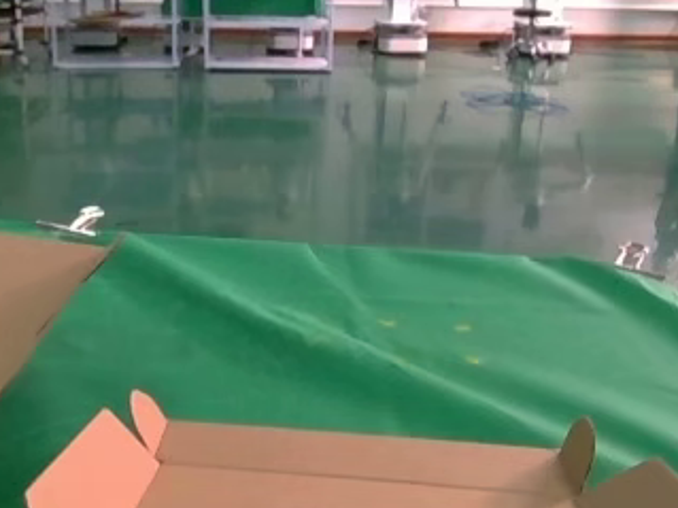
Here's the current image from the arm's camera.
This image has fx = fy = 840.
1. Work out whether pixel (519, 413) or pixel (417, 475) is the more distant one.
pixel (519, 413)
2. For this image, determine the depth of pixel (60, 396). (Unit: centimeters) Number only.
53.6
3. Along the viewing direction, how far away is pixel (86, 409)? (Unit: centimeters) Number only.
52.7
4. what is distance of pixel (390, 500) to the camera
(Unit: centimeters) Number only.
44.4
